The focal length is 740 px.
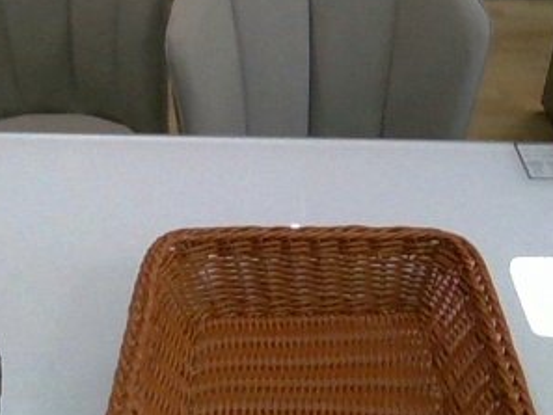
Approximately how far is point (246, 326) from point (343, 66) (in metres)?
0.659

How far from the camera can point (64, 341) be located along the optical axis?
22.02 inches

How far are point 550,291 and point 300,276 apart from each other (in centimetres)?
21.5

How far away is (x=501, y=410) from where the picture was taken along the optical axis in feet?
1.450

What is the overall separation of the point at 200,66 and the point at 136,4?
309 mm

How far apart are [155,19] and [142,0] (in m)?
0.041

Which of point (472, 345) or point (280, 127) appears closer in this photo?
point (472, 345)

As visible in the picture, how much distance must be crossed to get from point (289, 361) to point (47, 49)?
3.476ft

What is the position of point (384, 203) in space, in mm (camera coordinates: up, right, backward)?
(4, 104, -724)

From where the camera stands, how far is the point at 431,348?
1.779 ft

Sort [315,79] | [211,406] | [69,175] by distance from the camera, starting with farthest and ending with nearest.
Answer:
[315,79], [69,175], [211,406]

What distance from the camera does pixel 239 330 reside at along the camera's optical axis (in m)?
0.555

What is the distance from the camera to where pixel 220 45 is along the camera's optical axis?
42.15 inches

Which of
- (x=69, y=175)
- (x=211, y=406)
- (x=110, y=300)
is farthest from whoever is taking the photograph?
(x=69, y=175)

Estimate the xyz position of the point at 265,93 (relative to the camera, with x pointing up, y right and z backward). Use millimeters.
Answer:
(178, -18, -1157)

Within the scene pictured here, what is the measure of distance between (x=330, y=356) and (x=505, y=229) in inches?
9.89

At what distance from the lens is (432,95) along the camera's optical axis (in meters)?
1.076

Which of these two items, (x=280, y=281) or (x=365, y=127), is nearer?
(x=280, y=281)

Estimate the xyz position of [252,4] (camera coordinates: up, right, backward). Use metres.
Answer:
(0.301, -0.036, -1.091)

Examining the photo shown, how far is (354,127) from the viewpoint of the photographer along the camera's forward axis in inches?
46.40

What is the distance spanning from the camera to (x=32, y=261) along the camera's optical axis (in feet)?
2.098

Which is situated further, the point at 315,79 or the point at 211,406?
the point at 315,79

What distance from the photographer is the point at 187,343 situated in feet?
1.747
